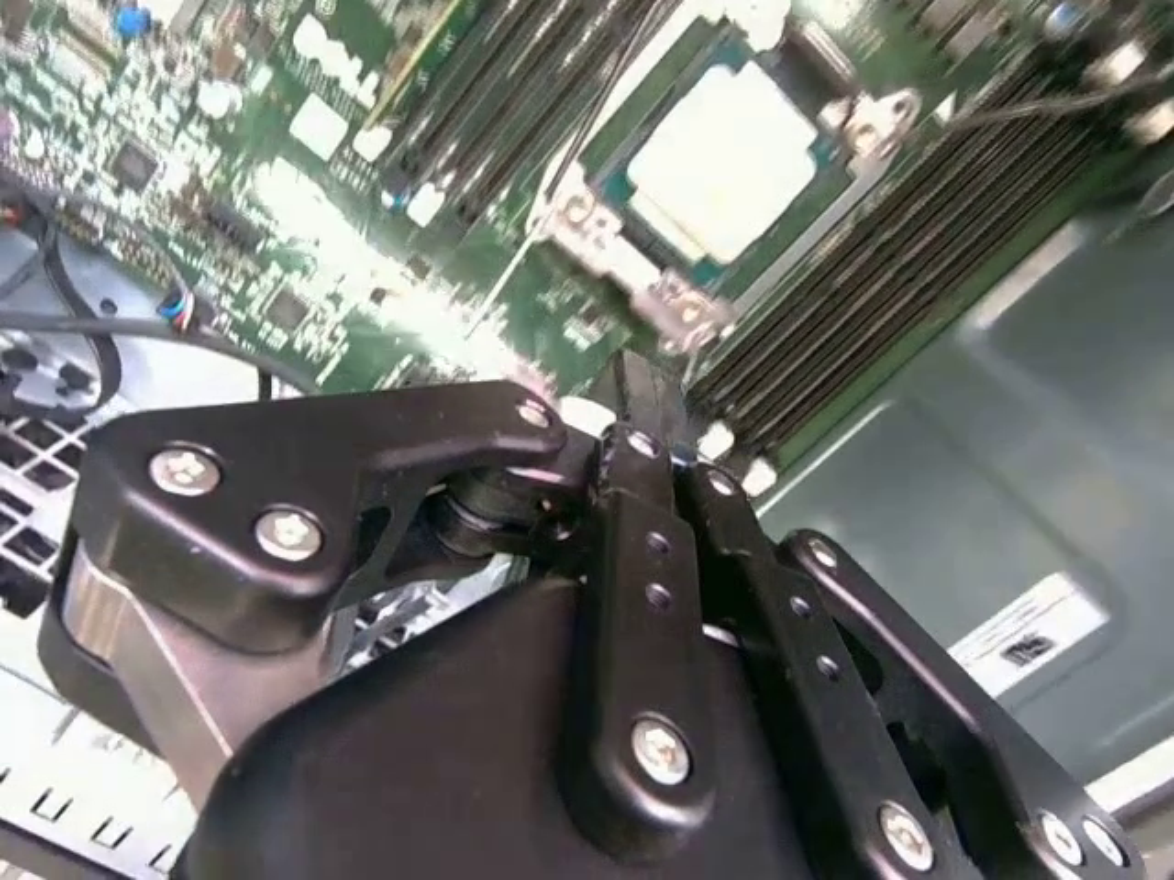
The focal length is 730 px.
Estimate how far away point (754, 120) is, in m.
0.204
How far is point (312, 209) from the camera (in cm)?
22.1
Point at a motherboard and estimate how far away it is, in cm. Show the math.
Position in the image: (393, 193)
Endpoints: (68, 230), (1050, 230)
Apparent span = 1050 - 68 = 982 px
Physical span ≈ 30.6 cm
Distance from the camera = focal length · physical span / apparent span = 730 · 30.6 / 982 = 22.7 cm
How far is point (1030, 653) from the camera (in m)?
0.148
